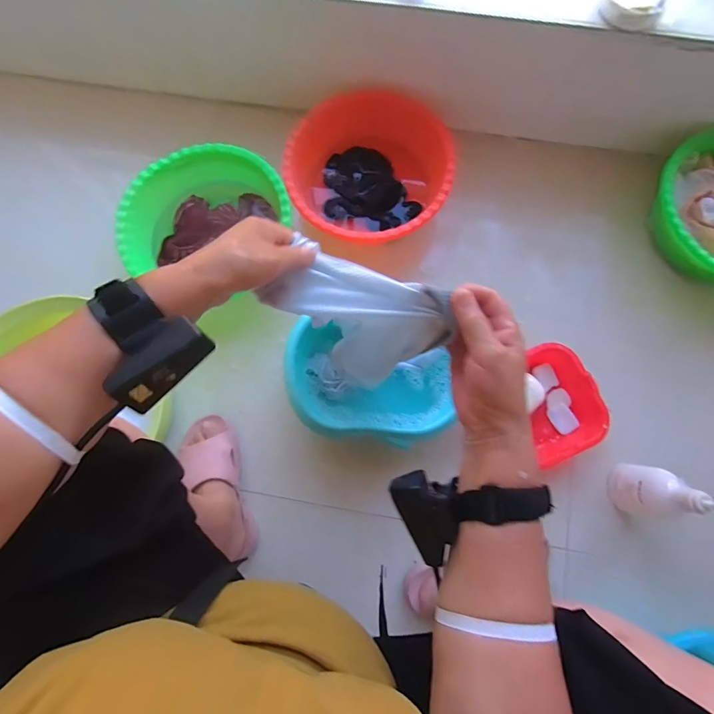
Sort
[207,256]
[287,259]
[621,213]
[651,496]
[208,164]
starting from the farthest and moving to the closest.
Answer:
[621,213], [208,164], [651,496], [287,259], [207,256]

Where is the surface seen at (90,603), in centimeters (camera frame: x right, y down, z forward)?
(-22.2, 20.5, 31.6)

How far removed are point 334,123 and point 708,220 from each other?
713mm

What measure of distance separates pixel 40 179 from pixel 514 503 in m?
1.417

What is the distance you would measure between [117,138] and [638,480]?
56.26 inches

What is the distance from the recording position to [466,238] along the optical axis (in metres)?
1.300

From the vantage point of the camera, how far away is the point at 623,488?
0.624 m

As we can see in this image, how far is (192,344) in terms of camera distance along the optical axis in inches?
9.95

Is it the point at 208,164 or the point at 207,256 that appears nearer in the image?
the point at 207,256

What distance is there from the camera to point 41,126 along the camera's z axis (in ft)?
3.219

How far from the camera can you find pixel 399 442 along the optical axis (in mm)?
589

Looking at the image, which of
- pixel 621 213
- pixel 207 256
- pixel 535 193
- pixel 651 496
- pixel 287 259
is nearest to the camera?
pixel 207 256

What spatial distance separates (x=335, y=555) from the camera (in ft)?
2.008

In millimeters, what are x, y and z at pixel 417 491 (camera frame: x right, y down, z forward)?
(48, 107, 304)

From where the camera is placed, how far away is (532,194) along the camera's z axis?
105.2 centimetres

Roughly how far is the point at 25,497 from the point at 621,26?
916mm

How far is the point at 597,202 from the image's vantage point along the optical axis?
0.971 meters

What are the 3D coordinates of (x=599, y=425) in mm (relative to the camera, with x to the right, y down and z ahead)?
(411, 116, 642)

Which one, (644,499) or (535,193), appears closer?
(644,499)

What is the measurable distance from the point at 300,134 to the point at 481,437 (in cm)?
69.8

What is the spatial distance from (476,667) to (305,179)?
0.819 metres

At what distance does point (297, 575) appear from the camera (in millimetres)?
606

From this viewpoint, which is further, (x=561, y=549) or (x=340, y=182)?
(x=340, y=182)
